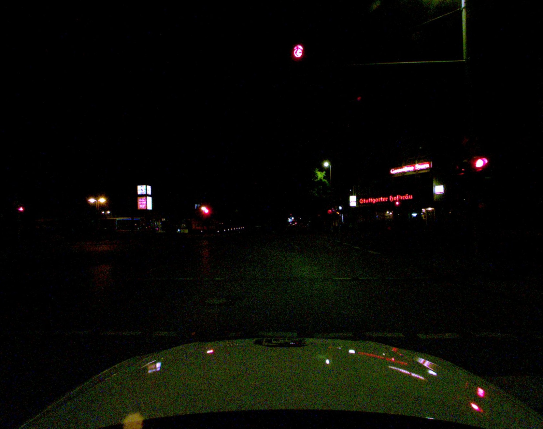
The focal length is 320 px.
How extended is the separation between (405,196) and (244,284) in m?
31.8

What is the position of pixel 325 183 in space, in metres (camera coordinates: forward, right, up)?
(39.26, 6.77, 3.75)

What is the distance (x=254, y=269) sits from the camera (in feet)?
32.3

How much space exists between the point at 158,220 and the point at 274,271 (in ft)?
164

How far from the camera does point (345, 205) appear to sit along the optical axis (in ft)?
168

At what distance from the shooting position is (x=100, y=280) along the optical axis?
870cm

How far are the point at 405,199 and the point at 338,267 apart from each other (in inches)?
1117

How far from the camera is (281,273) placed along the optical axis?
29.6 feet

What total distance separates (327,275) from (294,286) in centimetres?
174

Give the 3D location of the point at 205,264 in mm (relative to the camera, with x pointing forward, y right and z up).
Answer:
(11348, -2371, -1785)

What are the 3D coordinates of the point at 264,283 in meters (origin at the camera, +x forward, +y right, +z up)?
(7.53, -0.17, -1.62)

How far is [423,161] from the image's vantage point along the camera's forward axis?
33608 millimetres

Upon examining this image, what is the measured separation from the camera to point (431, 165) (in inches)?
1282

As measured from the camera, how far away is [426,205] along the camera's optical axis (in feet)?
117

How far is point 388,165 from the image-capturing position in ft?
121

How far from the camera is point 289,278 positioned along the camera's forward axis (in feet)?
26.7

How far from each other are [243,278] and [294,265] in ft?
8.96

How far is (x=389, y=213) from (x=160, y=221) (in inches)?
1429
